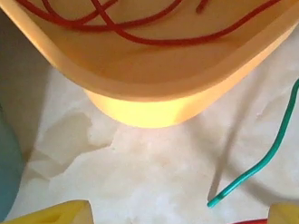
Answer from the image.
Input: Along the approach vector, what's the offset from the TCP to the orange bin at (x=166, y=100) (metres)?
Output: 0.043
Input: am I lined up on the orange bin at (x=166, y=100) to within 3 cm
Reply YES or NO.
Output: YES
